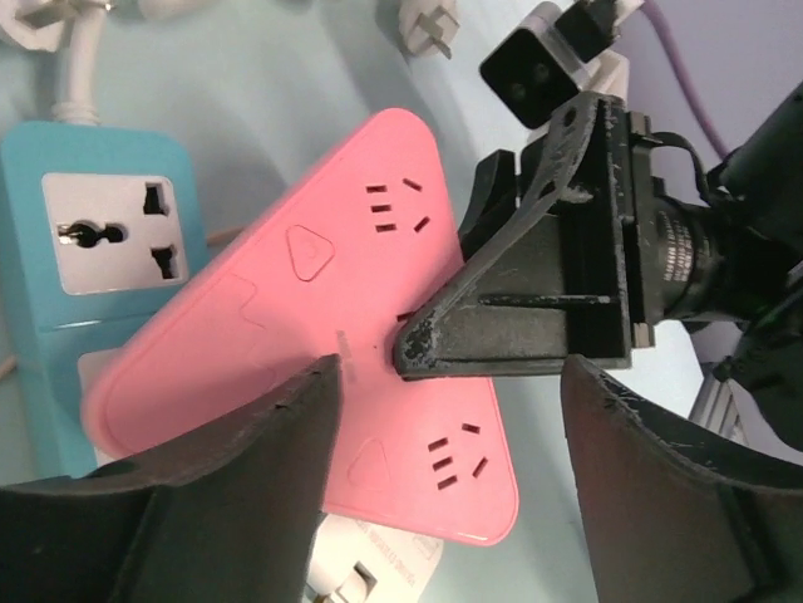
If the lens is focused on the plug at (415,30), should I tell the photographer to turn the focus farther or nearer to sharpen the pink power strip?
nearer

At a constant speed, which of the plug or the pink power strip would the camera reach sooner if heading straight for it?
the pink power strip

